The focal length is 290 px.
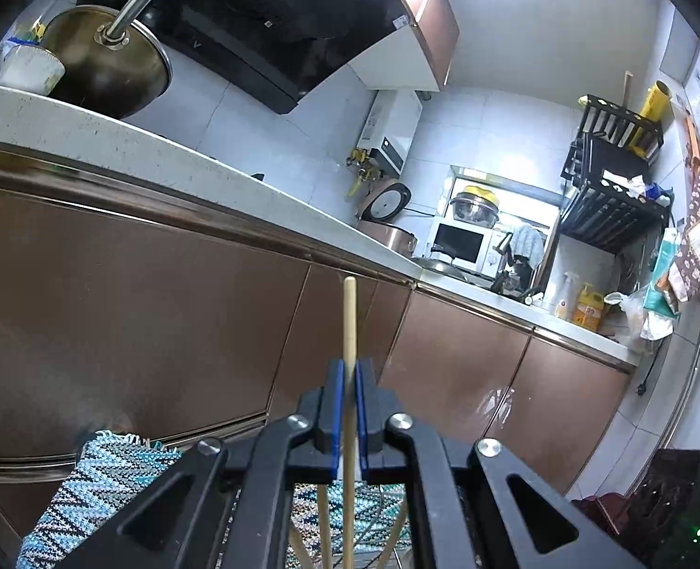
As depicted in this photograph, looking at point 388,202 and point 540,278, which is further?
point 388,202

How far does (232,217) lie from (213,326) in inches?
5.70

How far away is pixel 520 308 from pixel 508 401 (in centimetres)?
31.7

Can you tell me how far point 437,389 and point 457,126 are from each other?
1.536 meters

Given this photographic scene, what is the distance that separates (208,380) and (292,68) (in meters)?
0.923

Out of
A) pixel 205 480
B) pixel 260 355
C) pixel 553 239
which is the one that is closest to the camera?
pixel 205 480

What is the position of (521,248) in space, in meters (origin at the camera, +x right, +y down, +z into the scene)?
(0.762, -0.165, 1.109)

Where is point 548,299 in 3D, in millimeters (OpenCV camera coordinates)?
(1017, 70, 1215)

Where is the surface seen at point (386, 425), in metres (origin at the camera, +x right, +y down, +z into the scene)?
(0.011, 0.042, 0.077)

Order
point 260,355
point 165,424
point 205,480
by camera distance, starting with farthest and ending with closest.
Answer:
point 260,355 > point 165,424 > point 205,480

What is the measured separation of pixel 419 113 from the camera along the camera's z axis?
150.4 cm

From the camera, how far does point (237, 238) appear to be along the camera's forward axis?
339mm

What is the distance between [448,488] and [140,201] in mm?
307

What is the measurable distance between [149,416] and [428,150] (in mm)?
1822

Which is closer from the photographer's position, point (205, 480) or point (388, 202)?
point (205, 480)

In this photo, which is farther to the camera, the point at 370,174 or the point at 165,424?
the point at 370,174

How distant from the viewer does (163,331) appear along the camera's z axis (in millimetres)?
283

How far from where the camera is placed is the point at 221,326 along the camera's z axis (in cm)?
36.0

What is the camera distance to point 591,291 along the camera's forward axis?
3.464 ft

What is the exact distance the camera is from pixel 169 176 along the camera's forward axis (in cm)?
22.8

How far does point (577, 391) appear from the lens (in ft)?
2.248

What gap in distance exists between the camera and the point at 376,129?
130.3cm

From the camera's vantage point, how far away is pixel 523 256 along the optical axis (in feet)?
3.659
